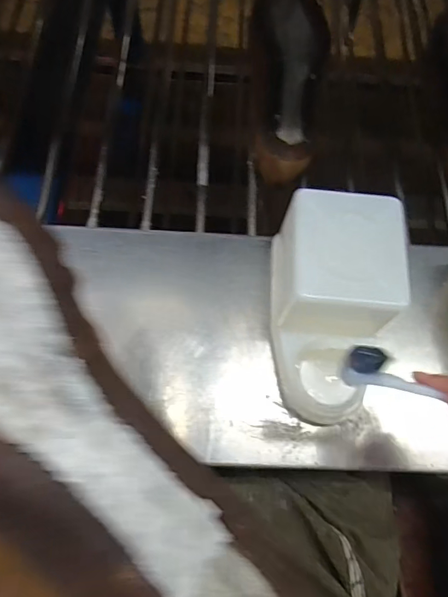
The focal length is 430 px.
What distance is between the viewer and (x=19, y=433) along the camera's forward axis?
0.447ft

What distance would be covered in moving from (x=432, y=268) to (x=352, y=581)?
0.340 meters

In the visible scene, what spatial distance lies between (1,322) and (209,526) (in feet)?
0.340

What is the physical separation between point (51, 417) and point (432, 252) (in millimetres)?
467

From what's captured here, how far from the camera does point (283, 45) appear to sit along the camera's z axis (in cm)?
53.9

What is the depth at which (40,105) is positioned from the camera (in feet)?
2.908

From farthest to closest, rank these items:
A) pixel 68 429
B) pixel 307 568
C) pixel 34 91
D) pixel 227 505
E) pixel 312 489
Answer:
pixel 34 91
pixel 312 489
pixel 307 568
pixel 227 505
pixel 68 429

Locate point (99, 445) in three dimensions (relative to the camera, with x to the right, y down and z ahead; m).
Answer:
(-0.043, 0.051, 0.149)

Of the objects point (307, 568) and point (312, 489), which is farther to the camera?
point (312, 489)

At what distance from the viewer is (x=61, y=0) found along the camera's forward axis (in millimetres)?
784

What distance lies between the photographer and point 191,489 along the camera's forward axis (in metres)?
0.162

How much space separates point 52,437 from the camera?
14.1cm

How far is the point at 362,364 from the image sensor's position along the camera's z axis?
0.239 metres

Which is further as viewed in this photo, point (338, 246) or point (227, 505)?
point (338, 246)

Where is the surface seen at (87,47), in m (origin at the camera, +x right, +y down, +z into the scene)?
(-0.258, -0.475, 0.815)

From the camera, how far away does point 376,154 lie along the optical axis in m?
0.561

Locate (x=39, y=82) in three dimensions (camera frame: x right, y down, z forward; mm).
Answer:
(-371, -436, 870)

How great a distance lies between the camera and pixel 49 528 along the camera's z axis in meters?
0.131

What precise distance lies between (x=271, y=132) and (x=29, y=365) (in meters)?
0.444

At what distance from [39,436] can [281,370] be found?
0.972 ft

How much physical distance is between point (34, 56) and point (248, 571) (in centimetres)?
98.5

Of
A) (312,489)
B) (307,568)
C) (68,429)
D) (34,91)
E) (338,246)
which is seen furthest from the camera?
(34,91)
